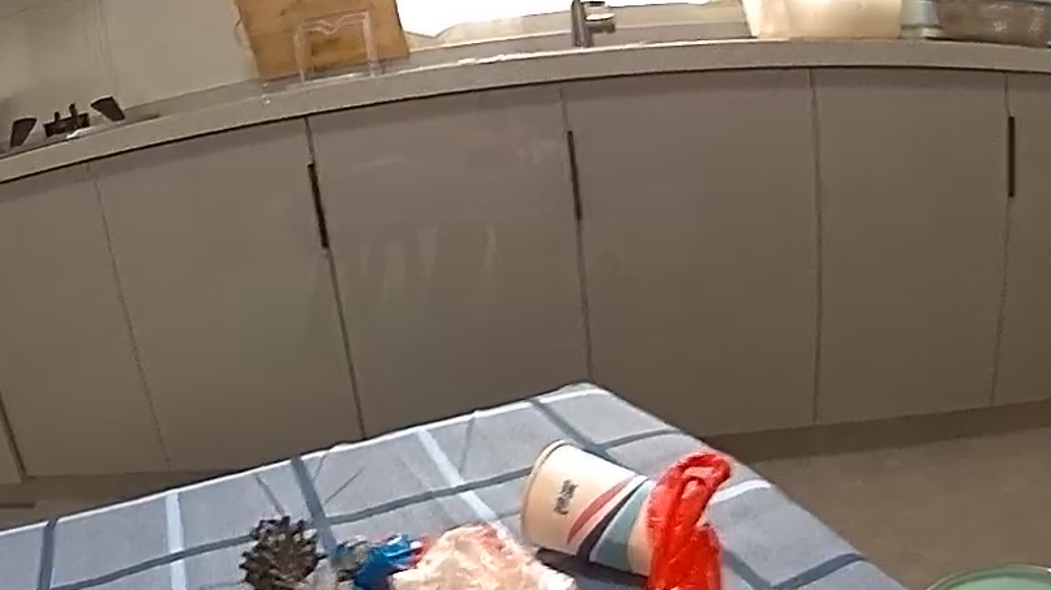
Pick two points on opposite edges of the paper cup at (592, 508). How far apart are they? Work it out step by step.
Physical size ≈ 5.8 cm
Edge pixels: (579, 556), (606, 460)
Size in the image = √((606 - 579)² + (556 - 460)²) = 100 px
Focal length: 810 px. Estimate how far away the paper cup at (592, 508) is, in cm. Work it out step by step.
Depth = focal length × physical size / size in the image = 810 × 5.8 / 100 = 47.0 cm
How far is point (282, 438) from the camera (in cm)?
154.2
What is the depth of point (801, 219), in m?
1.230
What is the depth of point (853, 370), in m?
1.318
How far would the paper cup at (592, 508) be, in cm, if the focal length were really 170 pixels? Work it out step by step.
Depth = focal length × physical size / size in the image = 170 × 5.8 / 100 = 9.9 cm
